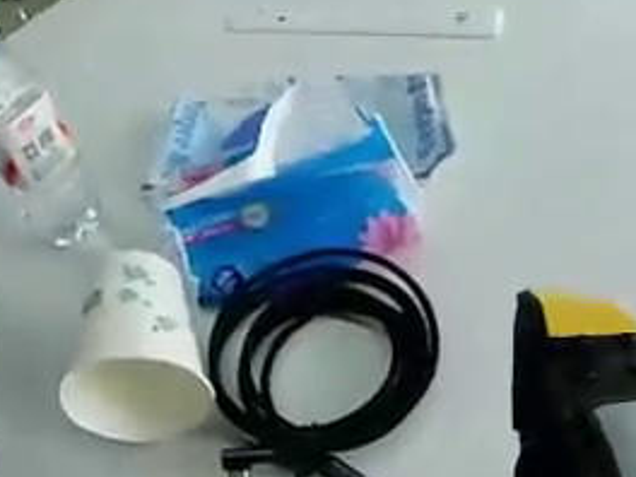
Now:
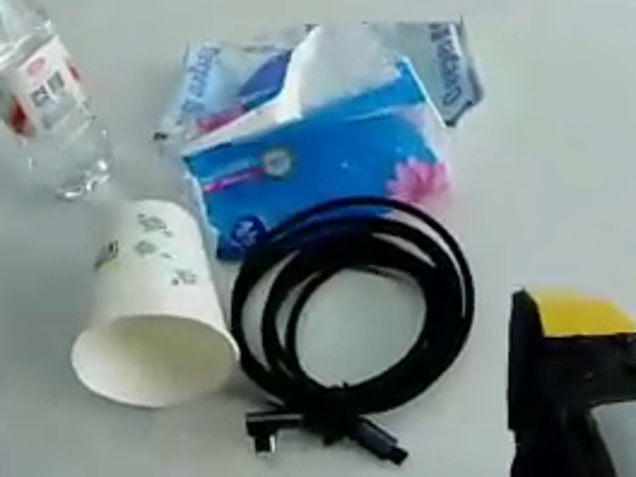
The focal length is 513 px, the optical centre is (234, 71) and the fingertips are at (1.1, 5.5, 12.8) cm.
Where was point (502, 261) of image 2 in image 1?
[473, 302]
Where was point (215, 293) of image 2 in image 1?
[193, 338]
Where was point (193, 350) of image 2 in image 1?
[173, 391]
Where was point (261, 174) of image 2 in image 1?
[240, 227]
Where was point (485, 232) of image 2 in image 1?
[454, 279]
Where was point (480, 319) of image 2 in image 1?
[444, 362]
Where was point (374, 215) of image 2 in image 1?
[346, 266]
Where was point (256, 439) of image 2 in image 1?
[231, 474]
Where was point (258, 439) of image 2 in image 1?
[233, 474]
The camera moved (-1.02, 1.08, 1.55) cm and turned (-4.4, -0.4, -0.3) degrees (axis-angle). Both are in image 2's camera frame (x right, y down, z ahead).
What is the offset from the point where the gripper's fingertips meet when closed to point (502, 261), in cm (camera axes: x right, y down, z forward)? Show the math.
Same point in image 1: (473, 302)
Lens distortion: too large to triangulate
Depth ≈ 21.9 cm
Right of the camera ≈ 13.4 cm
Down from the camera ≈ 9.5 cm
Offset = (right, down, depth) − fingertips = (13.4, 9.5, 21.9) − (1.1, 5.5, 12.8) = (12.3, 4.0, 9.1) cm
Between the fingers? no
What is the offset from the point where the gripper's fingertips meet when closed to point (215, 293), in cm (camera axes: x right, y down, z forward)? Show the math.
Same point in image 1: (193, 338)
Lens distortion: too large to triangulate
Depth ≈ 21.7 cm
Right of the camera ≈ -0.9 cm
Down from the camera ≈ 10.0 cm
Offset = (right, down, depth) − fingertips = (-0.9, 10.0, 21.7) − (1.1, 5.5, 12.8) = (-2.0, 4.5, 8.9) cm
Between the fingers? no
